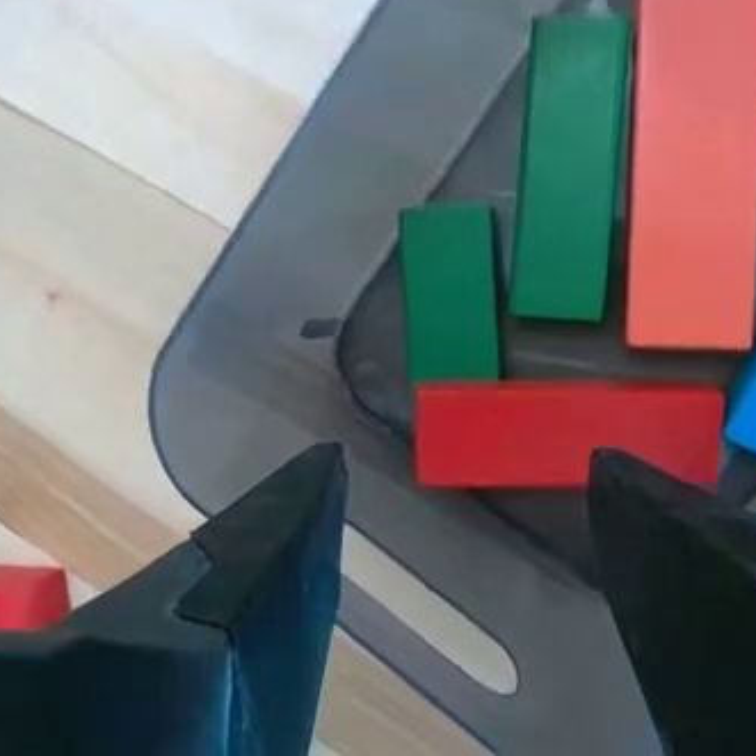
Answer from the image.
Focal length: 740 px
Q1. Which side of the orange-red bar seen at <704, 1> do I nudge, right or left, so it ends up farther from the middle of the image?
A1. Left

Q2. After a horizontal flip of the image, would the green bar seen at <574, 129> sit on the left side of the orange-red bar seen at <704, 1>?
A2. No

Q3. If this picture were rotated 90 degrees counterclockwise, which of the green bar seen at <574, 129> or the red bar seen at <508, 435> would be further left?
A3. The green bar

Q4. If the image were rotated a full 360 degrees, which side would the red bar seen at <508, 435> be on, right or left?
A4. Right

